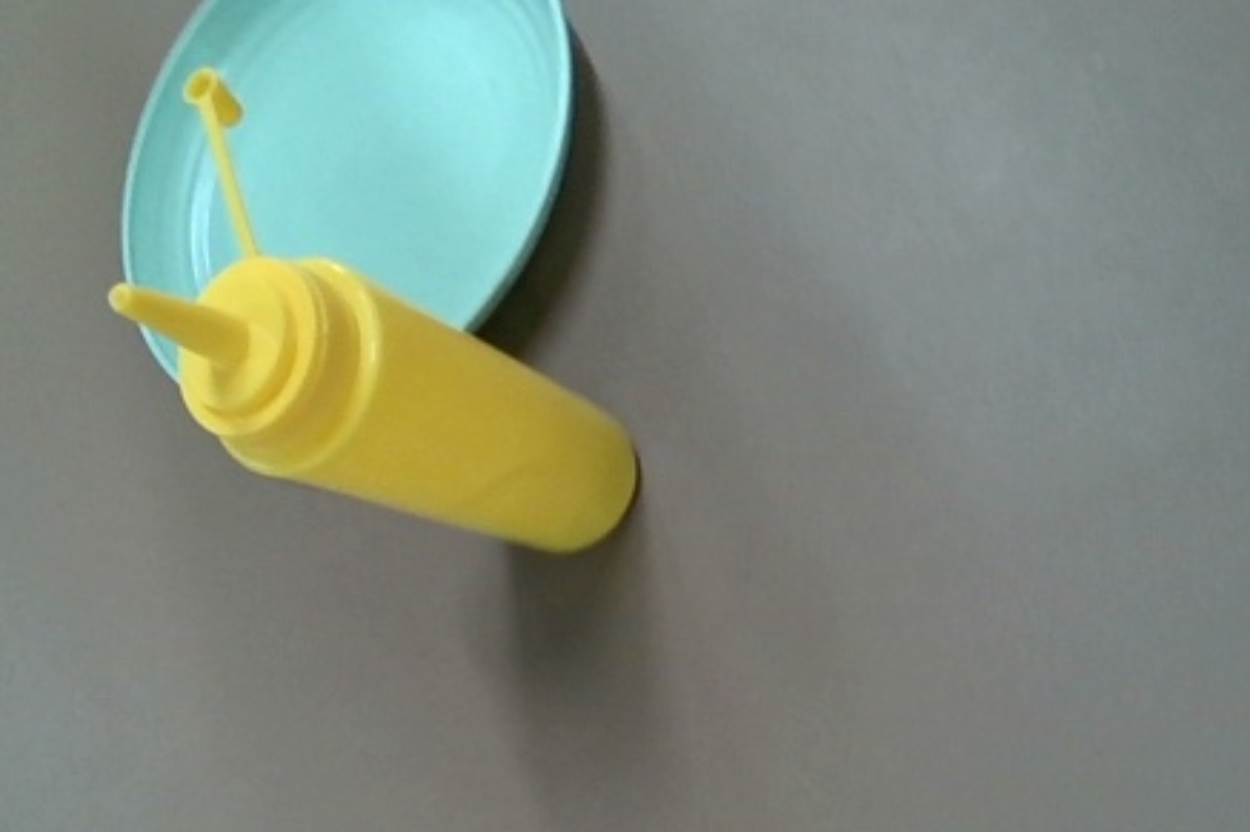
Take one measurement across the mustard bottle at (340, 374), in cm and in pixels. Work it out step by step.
Actual span ≈ 4.7 cm
Edge pixels: (259, 469), (405, 301)
Span in the image = √((405 − 259)² + (469 − 301)²) = 223 px
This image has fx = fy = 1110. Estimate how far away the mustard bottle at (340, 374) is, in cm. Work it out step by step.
Distance = focal length × actual span ÷ span in the image = 1110 × 4.7 ÷ 223 = 23.4 cm
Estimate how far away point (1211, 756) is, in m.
0.255
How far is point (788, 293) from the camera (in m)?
0.322
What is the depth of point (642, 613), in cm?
33.0
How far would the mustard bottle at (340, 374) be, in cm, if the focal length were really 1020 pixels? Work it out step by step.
Distance = focal length × actual span ÷ span in the image = 1020 × 4.7 ÷ 223 = 21.5 cm
